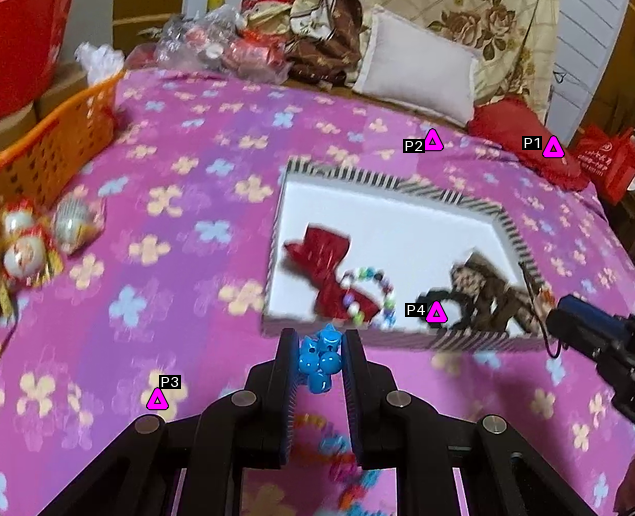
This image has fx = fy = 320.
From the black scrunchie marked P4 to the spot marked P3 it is 27.4 centimetres.
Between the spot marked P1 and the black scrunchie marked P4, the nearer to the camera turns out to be the black scrunchie marked P4.
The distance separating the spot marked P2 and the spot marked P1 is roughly 48.9 centimetres.
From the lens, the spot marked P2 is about 61.2 centimetres away.
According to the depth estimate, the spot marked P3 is 20.2 centimetres from the camera.
